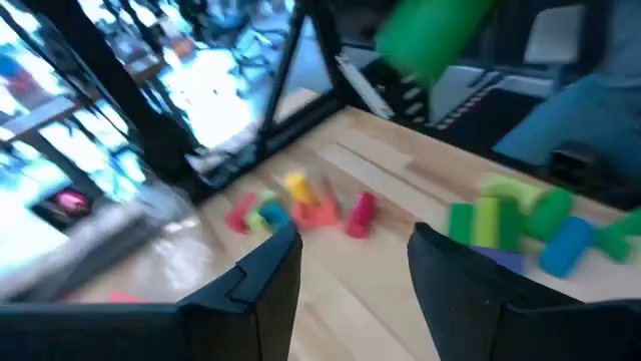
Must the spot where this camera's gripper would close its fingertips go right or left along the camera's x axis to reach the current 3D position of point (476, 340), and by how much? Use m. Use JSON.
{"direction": "right", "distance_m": 0.021}

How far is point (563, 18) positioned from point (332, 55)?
632mm

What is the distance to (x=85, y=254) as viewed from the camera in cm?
56.4

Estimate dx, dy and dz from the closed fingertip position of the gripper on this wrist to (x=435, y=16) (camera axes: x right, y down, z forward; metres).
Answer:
(0.031, -0.080, 0.008)

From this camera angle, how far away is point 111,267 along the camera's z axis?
1.777ft

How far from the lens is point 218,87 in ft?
9.670

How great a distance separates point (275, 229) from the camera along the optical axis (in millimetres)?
483

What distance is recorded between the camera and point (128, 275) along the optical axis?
1.690 ft

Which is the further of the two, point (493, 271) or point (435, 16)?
point (435, 16)

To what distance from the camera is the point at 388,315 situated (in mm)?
350

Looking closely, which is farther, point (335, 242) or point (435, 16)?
point (335, 242)

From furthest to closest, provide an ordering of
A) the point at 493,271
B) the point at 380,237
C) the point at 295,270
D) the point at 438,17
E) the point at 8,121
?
the point at 8,121
the point at 380,237
the point at 438,17
the point at 295,270
the point at 493,271

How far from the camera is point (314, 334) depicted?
1.177ft

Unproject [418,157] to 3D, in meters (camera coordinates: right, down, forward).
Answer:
(0.150, -0.041, 0.515)

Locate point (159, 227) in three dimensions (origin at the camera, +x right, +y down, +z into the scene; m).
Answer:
(-0.287, 0.076, 0.565)

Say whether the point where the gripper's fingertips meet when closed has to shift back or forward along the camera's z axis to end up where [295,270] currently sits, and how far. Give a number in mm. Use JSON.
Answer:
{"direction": "back", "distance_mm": 18}

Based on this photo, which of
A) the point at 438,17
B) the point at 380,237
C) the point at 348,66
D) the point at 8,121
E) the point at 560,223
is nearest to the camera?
the point at 438,17

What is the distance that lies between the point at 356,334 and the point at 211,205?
0.358m

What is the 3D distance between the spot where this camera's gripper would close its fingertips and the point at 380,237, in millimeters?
328

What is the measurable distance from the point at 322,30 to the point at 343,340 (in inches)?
19.89

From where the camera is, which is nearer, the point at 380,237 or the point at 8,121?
the point at 380,237

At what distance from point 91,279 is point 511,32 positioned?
231.1 cm

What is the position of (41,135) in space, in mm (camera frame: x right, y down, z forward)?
(-1269, -214, 1443)

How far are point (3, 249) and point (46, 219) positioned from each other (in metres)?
1.011

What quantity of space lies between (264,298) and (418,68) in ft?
0.341

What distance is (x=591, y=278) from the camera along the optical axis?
31.5 cm

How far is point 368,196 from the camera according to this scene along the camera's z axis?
0.451 m
